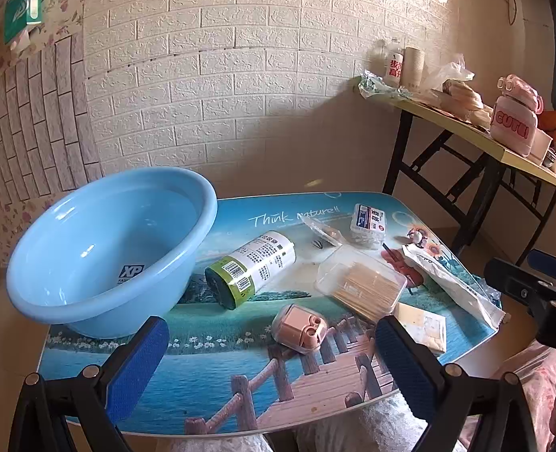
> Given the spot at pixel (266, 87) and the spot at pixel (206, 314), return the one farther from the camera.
spot at pixel (266, 87)
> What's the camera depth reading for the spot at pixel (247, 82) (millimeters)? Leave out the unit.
658
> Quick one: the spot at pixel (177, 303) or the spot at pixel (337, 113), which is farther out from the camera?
spot at pixel (337, 113)
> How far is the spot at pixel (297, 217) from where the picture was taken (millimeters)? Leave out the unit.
383
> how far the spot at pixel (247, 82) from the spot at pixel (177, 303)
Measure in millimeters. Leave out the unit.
672
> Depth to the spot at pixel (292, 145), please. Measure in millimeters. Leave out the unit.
814
